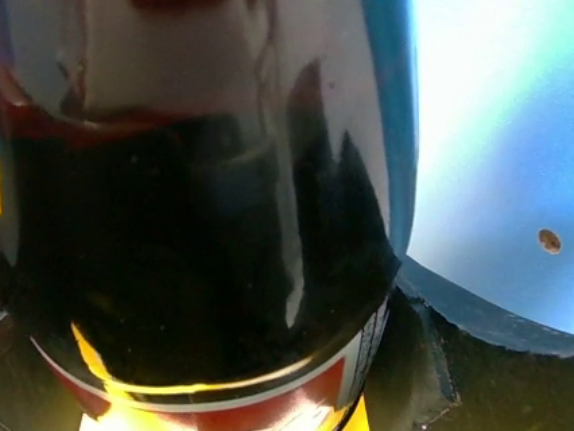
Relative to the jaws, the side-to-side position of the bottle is 3 mm left.
